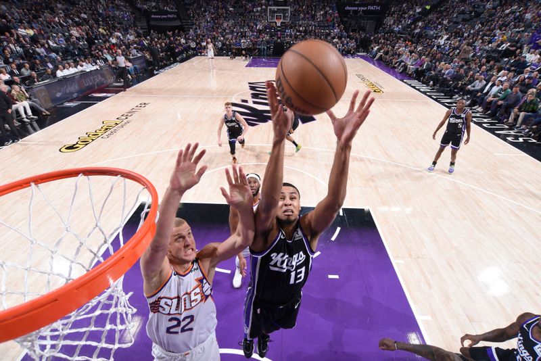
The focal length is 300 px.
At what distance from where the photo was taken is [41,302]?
1.31 meters

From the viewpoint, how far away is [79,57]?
15266 mm

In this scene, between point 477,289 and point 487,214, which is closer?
point 477,289

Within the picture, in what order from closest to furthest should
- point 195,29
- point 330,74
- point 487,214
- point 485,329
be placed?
point 330,74 < point 485,329 < point 487,214 < point 195,29

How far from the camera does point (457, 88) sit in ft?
42.2

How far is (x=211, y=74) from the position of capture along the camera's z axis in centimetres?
1650

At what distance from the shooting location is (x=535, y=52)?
39.9ft

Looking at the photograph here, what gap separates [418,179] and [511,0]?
21.6 meters

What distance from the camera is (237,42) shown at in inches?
896

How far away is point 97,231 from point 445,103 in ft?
42.0

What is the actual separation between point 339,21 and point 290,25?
5218mm

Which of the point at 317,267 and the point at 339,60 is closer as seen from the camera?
the point at 339,60

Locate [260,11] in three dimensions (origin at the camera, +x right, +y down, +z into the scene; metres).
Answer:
(-0.94, -16.24, 28.62)

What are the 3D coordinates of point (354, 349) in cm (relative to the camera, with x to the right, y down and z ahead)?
(87, 177, 312)

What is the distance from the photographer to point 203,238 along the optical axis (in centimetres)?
451

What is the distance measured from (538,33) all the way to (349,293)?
17.1 meters

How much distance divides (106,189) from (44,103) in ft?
22.7

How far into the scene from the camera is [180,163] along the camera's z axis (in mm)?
1624

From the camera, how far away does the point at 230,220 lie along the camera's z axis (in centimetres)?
330

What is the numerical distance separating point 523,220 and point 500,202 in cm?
55

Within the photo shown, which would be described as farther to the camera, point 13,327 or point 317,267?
point 317,267

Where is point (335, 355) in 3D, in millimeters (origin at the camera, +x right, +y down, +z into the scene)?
(660, 1794, 3053)

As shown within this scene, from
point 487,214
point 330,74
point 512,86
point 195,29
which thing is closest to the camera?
point 330,74
